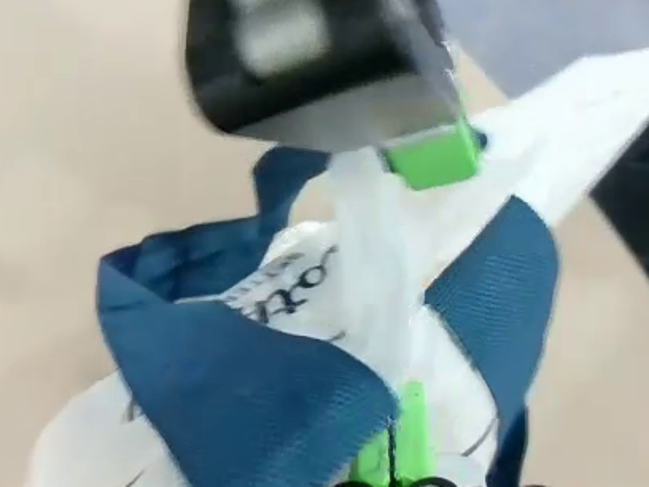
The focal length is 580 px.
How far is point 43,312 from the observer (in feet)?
1.10

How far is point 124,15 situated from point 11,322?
10.17 inches

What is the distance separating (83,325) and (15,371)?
5.4 cm

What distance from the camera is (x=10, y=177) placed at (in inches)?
14.09

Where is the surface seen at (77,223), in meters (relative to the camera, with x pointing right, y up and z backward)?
(-0.164, 0.015, -0.360)

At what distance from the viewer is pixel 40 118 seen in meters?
0.38

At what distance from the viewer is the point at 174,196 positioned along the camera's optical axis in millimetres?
386

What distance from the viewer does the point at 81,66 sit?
0.40 meters

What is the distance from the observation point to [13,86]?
1.247ft

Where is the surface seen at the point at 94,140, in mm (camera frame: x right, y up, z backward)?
(-162, 74, -384)

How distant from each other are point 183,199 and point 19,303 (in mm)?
130

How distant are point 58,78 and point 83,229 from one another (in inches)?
4.97

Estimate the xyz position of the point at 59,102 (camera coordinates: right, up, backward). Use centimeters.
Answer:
(-19.4, 10.6, -38.6)

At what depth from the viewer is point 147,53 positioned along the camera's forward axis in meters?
0.42

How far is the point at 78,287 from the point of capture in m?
0.35

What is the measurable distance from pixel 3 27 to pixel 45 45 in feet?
0.14

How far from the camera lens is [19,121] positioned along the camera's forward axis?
0.37 m
